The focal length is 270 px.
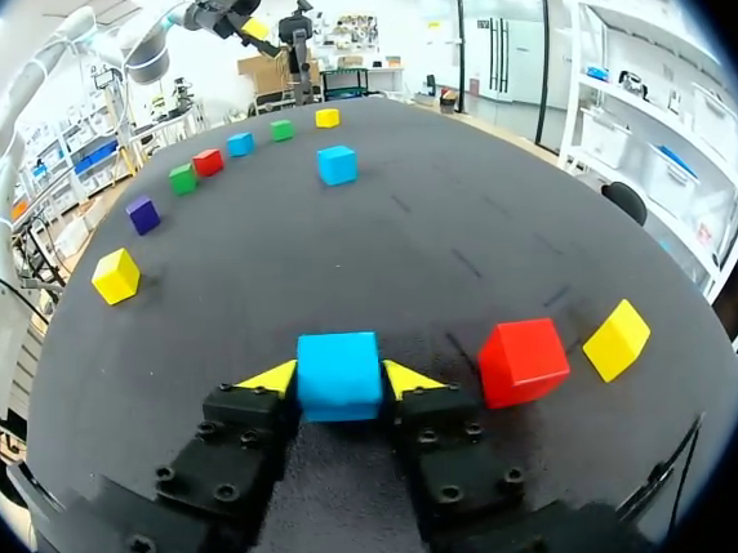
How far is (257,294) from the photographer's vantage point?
0.160 meters

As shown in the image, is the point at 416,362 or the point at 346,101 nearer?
the point at 416,362

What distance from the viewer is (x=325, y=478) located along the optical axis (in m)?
0.087

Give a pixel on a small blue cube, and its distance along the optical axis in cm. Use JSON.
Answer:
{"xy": [338, 373], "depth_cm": 9.2}

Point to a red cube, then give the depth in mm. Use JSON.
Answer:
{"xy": [523, 361], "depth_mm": 91}

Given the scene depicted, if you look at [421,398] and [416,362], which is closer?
[421,398]

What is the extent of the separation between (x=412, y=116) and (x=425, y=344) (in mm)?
510

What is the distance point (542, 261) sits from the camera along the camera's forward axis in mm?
176

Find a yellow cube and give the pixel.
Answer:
(616, 339)

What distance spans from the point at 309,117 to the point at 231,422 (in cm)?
59.5

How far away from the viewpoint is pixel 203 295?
15.9 cm

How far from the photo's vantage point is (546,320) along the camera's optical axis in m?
0.104

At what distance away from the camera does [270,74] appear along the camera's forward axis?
266.3 cm

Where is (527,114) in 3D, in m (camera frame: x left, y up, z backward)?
(-2.196, 2.156, -2.749)

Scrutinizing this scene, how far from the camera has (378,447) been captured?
0.321ft

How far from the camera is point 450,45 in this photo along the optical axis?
10.133ft

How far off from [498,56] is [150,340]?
440.9 cm

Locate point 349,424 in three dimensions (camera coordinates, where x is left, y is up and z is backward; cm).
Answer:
(0.8, -6.4, -10.5)

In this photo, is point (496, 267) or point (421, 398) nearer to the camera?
point (421, 398)

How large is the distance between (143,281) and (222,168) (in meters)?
0.228
